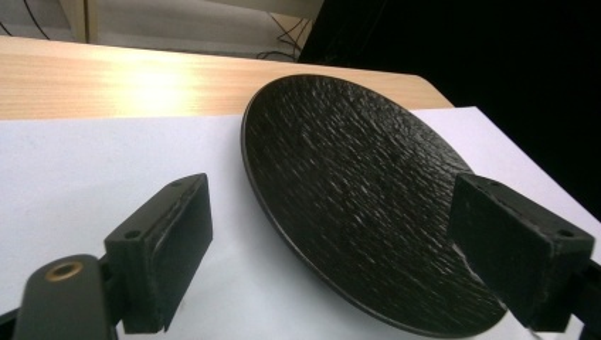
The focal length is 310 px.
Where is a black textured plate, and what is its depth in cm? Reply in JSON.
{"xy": [352, 166], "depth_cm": 22.4}
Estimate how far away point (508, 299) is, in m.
0.075
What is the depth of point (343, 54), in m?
1.401
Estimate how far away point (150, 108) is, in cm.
21.6
